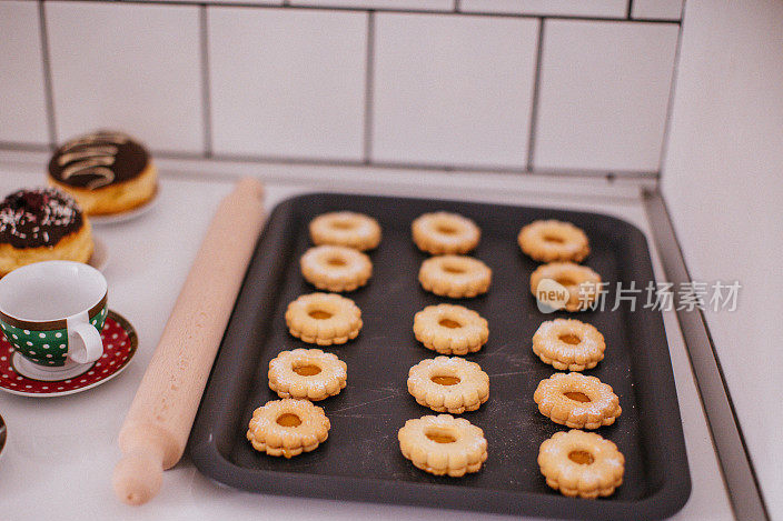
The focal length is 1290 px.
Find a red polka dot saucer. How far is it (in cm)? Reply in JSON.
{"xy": [17, 382], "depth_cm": 91.6}
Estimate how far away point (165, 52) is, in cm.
116.8
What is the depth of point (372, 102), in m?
1.182
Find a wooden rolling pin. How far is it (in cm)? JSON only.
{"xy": [188, 348], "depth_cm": 92.7}
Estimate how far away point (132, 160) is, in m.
1.117
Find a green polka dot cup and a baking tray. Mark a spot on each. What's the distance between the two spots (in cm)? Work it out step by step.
Green polka dot cup: pixel (52, 312), depth ≈ 95.6 cm
Baking tray: pixel (398, 349), depth ≈ 98.5 cm
Offset across the image ≈ 26.0 cm
Depth offset = 98.5 - 95.6 = 2.9 cm
Straight-line distance = √(offset across the image² + depth offset²) = √(26.0² + 2.9²) = 26.2 cm
